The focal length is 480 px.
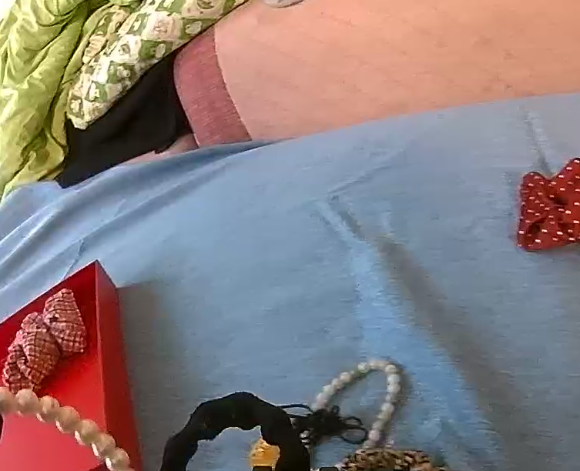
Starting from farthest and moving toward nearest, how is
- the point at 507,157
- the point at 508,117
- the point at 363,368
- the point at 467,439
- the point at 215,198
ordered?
the point at 215,198
the point at 508,117
the point at 507,157
the point at 363,368
the point at 467,439

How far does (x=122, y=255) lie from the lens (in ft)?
1.544

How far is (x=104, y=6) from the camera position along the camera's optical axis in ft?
2.172

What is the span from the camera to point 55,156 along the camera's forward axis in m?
0.731

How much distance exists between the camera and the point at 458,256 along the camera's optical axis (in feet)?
0.941

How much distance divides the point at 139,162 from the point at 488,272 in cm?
55.8

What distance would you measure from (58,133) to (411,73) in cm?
56.6

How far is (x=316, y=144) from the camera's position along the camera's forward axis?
0.526m

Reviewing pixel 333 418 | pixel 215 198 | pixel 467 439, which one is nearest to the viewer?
pixel 467 439

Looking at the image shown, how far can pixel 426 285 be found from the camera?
0.902 feet

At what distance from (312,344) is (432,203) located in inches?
5.86

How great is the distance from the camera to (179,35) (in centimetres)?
59.3

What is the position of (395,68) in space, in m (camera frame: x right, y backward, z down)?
(0.119, -0.521, -0.201)

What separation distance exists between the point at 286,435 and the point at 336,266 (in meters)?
0.207

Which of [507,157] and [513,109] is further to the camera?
[513,109]

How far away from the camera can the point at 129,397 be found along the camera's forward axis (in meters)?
0.287

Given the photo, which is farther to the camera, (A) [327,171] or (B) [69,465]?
(A) [327,171]

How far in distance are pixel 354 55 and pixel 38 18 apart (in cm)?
48.7

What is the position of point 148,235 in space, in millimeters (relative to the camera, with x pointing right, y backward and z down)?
(-149, -487, -5)

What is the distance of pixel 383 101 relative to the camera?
542 millimetres

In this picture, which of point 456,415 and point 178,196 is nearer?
point 456,415

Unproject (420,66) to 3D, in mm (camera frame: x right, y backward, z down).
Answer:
(146, -512, -202)

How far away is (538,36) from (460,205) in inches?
11.48
